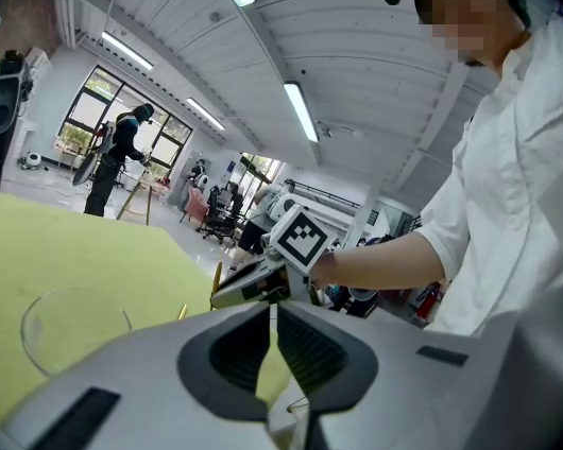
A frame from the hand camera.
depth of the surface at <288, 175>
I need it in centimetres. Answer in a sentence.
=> The surface at <288, 175> is at a depth of 422.6 cm.
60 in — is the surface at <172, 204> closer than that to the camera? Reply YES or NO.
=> NO
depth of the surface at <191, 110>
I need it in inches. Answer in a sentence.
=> Measured from the camera, the surface at <191, 110> is 134.9 in away.
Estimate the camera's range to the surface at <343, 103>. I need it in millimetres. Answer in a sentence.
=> The camera is separated from the surface at <343, 103> by 1824 mm.
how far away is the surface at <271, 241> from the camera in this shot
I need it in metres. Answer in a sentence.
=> From the viewpoint of this photo, the surface at <271, 241> is 0.196 m away.
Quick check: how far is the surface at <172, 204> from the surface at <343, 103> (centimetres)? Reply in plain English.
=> Straight-line distance, the surface at <172, 204> to the surface at <343, 103>: 450.1 cm.
